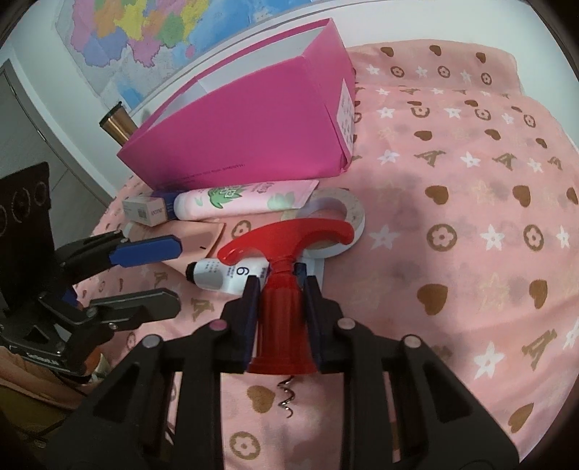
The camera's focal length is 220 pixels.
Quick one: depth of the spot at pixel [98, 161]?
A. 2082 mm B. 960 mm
B
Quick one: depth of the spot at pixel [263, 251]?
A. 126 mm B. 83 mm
A
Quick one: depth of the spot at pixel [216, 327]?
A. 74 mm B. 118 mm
A
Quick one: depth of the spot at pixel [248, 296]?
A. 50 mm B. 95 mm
B
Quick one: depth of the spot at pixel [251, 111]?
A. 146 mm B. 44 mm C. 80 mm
A
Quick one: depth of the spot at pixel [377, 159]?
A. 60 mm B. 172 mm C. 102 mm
B
